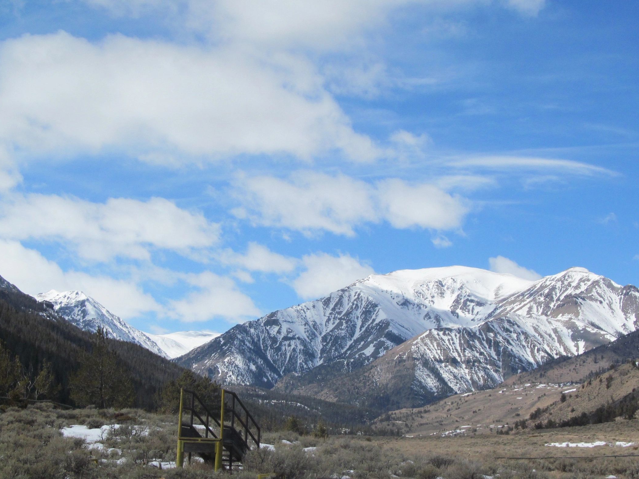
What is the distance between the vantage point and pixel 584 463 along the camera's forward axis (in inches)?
1219

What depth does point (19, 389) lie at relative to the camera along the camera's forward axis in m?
46.4

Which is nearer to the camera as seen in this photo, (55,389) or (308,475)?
(308,475)

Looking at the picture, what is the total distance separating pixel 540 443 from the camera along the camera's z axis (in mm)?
55476

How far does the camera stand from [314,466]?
18677mm

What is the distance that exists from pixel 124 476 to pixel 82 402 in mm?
54793

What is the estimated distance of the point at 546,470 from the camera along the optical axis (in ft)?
93.3

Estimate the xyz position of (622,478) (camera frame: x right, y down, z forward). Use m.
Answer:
(13.70, 10.83, 26.29)

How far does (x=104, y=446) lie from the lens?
20.3m

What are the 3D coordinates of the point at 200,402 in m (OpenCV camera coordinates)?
(-3.67, 5.04, 17.39)

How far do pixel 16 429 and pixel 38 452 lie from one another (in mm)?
7216

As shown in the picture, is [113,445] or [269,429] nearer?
[113,445]

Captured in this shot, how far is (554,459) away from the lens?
33.0 m

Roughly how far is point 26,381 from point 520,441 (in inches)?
2023

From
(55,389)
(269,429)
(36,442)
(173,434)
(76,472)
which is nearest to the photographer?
(76,472)

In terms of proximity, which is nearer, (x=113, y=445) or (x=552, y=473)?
(x=113, y=445)

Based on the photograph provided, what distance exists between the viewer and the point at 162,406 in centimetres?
7362

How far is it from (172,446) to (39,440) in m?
4.61

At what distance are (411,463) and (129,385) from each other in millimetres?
56577

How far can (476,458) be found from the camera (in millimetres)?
31291

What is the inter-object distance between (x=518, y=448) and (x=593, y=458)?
56.1 ft

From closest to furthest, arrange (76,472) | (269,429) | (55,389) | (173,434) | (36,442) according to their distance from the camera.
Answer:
(76,472)
(36,442)
(173,434)
(269,429)
(55,389)

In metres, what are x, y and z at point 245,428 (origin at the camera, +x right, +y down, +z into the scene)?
(-2.59, 6.60, 19.78)
